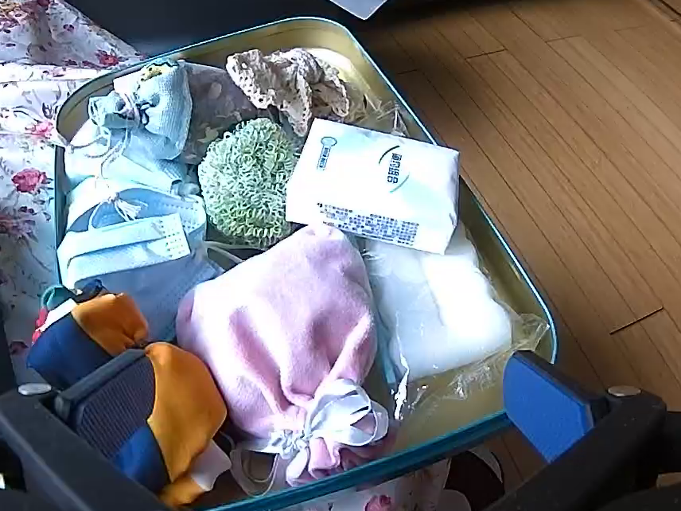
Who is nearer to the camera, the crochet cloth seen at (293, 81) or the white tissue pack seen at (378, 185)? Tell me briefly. the white tissue pack
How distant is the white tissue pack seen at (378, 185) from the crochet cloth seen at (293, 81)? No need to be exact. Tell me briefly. roughly 9 cm
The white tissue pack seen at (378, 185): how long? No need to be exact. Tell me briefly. It's about 7 cm long.
